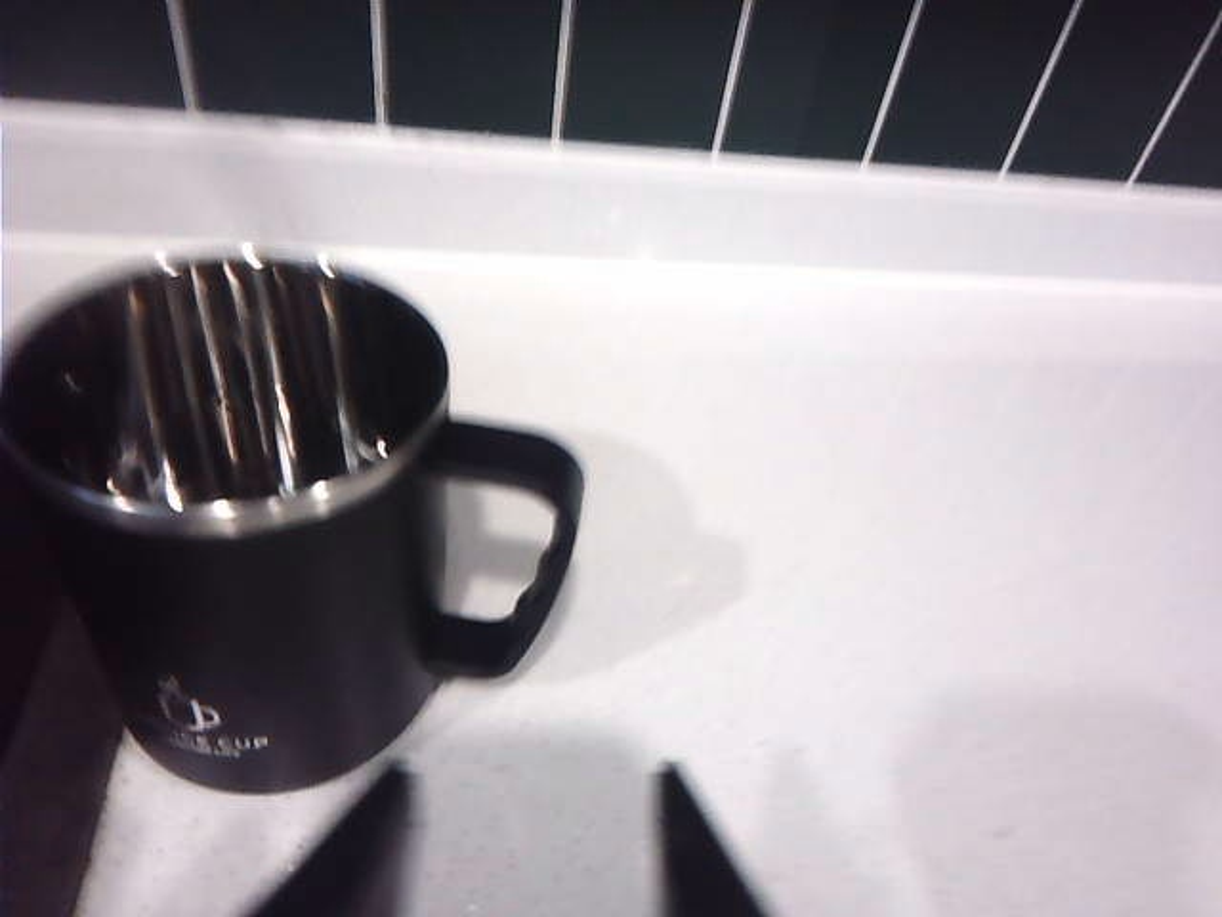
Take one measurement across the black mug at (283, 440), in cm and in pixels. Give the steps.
Real span: about 12.5 cm
Endpoints: (204, 260), (408, 721)
Span in the image = sqrt((408 - 204)^2 + (721 - 260)^2) = 504 px
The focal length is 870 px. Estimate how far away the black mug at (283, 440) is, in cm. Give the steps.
Distance from the camera = focal length * real span / span in the image = 870 * 12.5 / 504 = 21.6 cm
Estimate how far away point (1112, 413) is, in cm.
40.4
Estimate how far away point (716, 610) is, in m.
0.283
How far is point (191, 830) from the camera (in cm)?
21.0
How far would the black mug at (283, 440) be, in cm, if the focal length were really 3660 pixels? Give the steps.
Distance from the camera = focal length * real span / span in the image = 3660 * 12.5 / 504 = 90.8 cm
